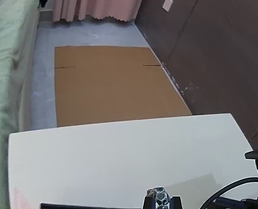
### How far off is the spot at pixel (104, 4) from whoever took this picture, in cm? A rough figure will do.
148 centimetres.

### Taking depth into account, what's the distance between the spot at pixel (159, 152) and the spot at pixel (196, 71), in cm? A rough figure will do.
83 centimetres.

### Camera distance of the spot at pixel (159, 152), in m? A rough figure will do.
0.31 metres.

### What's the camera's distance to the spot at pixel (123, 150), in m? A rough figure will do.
0.29 metres.

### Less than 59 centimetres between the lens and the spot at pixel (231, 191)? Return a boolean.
True

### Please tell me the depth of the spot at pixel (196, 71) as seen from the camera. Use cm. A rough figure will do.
103 centimetres.

